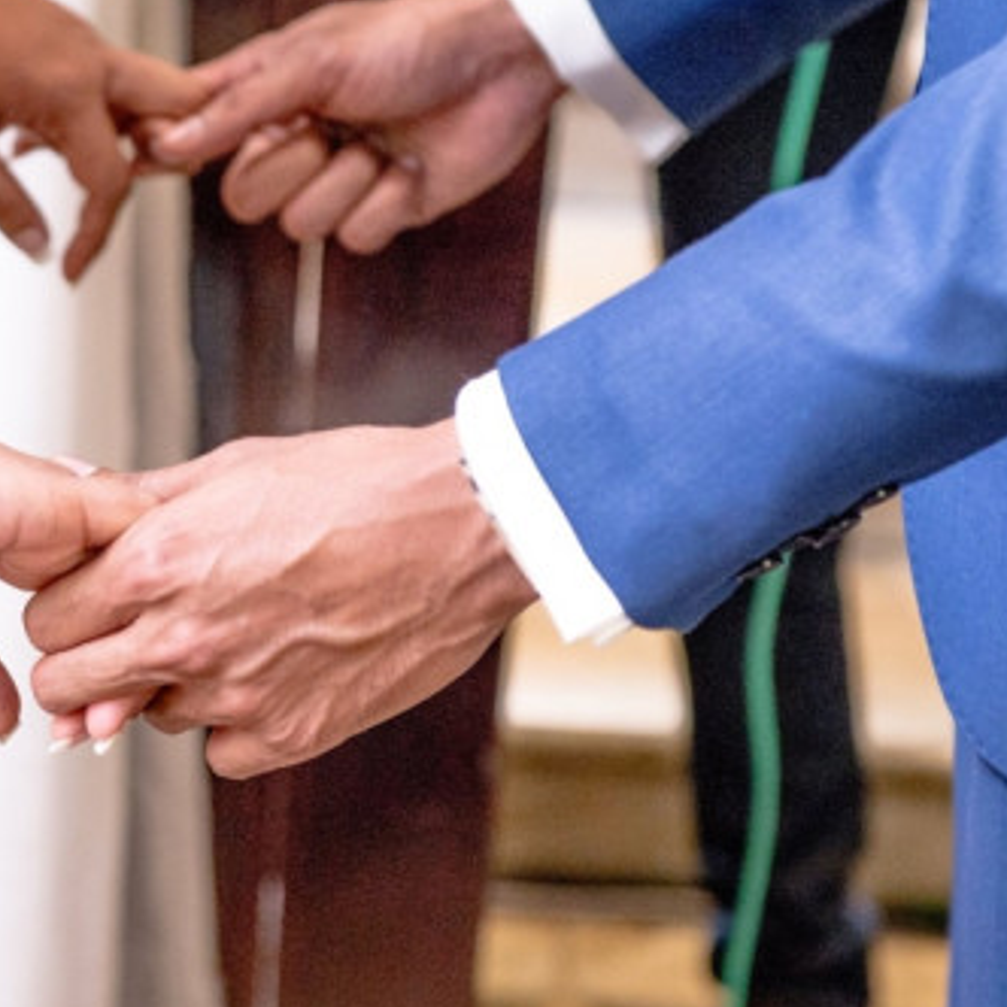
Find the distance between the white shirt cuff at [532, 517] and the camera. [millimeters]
Around 1168 mm.
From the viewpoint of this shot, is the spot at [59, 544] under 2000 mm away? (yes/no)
Yes.
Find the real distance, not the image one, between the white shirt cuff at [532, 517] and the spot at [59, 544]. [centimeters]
Around 16.5 cm.
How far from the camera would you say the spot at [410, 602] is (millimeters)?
Around 1211 mm.
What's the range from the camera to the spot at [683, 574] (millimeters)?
Around 1142 mm.
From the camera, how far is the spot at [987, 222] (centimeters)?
Around 106.9 cm.
